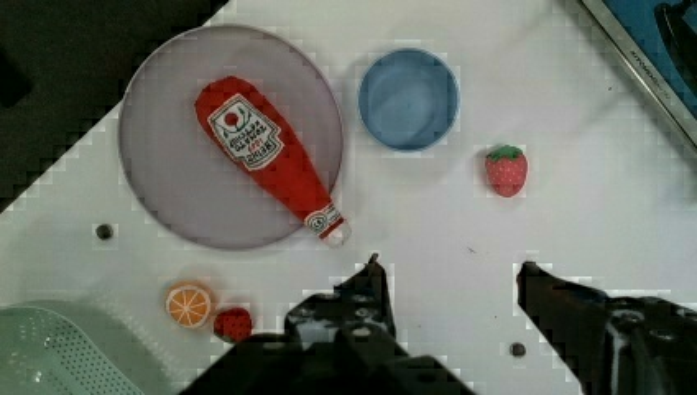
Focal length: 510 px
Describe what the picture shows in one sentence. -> A black gripper reaches over a white table holding a lilac plate with a red ketchup bottle on it, a small blue bowl, two toy strawberries, an orange slice and part of a pale green basket with holes.
how far away is the lilac plate at column 163, row 190 from the camera in this shot
In meters, please. -> 0.553 meters
Could you estimate how far the white bench at column 426, row 214 is from the camera in meters? -> 0.573 meters
Estimate, in the real 3D scene, the distance from the lilac plate at column 163, row 190 to the white bench at column 426, row 214. In meters, please. -> 0.291 meters
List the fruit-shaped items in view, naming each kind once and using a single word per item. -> strawberry, orange
Need depth of the spot at column 161, row 343 from the camera. In meters, please. -> 0.556 meters
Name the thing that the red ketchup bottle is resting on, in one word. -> plate
